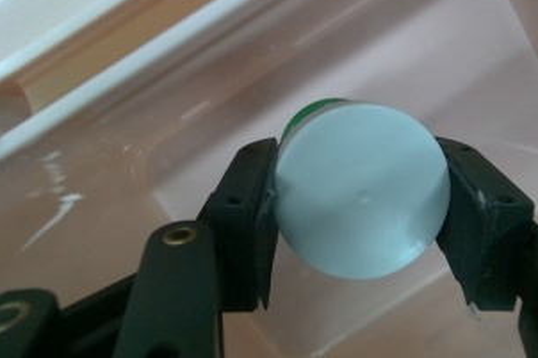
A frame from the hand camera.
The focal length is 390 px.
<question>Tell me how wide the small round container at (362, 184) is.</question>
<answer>1.6 inches</answer>
